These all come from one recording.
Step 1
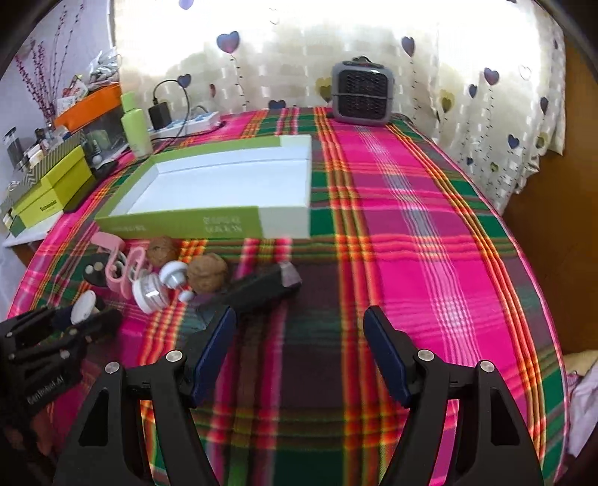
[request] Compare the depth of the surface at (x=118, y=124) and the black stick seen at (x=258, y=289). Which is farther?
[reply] surface at (x=118, y=124)
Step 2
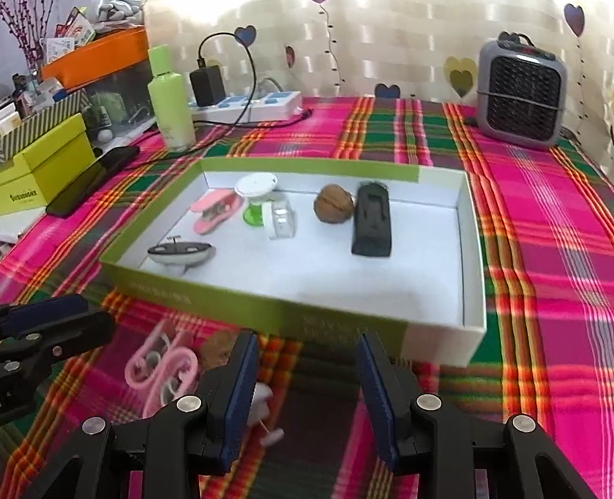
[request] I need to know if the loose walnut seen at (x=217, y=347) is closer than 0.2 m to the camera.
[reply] Yes
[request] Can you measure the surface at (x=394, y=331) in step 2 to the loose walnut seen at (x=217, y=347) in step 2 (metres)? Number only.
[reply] 0.086
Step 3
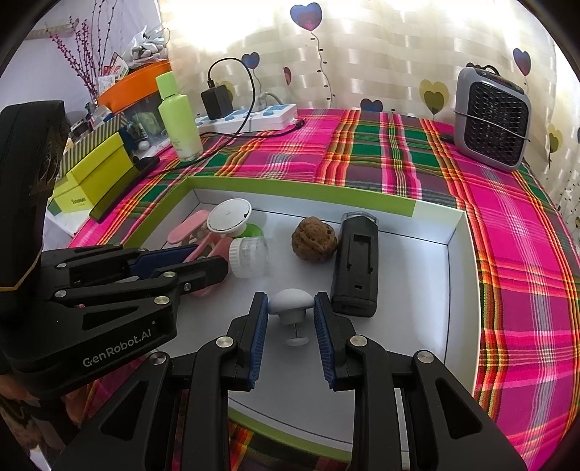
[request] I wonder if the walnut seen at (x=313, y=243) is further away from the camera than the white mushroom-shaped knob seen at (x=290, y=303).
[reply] Yes
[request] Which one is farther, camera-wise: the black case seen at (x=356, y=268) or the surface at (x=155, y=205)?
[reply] surface at (x=155, y=205)
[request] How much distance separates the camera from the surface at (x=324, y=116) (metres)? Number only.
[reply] 0.348
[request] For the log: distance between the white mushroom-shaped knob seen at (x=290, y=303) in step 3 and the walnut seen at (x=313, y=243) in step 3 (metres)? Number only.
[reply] 0.040
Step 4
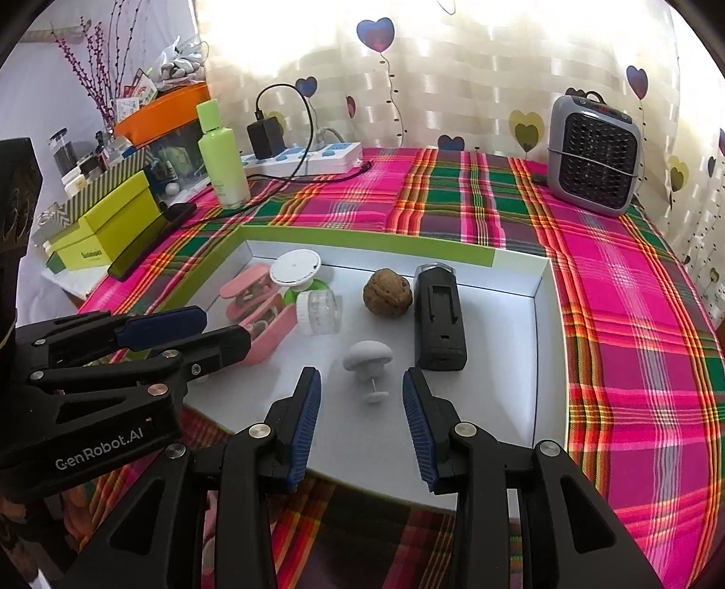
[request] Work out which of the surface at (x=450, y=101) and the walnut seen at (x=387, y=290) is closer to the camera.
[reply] walnut seen at (x=387, y=290)
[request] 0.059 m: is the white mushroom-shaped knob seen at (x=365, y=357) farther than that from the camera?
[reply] Yes
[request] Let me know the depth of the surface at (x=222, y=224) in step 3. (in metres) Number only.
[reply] 0.144
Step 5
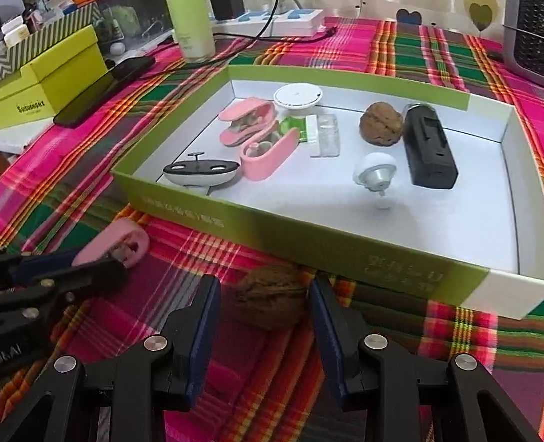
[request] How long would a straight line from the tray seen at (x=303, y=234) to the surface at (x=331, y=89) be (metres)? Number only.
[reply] 0.146
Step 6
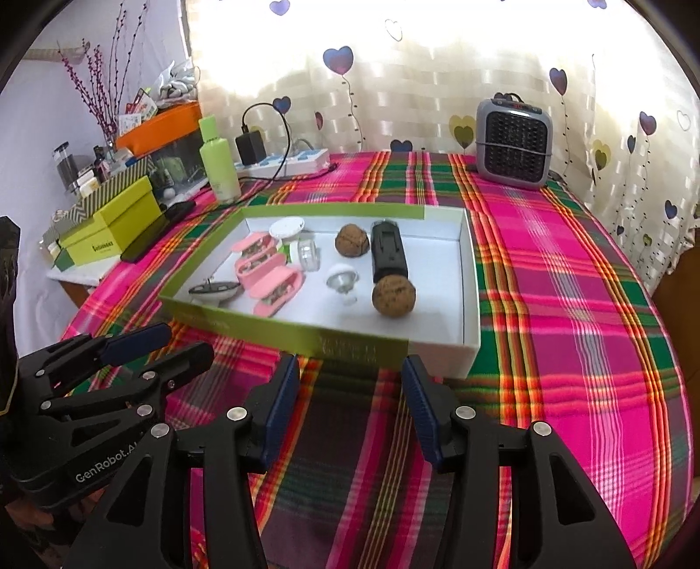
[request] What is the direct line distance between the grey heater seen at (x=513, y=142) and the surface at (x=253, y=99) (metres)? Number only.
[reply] 0.555
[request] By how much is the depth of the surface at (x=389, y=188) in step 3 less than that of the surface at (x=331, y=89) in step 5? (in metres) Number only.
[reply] 0.031
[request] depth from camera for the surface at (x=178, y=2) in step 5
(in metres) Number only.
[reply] 0.293
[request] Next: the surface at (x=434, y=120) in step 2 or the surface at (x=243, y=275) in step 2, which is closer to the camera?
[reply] surface at (x=243, y=275) in step 2
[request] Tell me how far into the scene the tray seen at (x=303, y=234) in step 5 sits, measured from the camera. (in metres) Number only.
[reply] 0.128
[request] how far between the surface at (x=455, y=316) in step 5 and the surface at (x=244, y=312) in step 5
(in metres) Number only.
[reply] 0.096
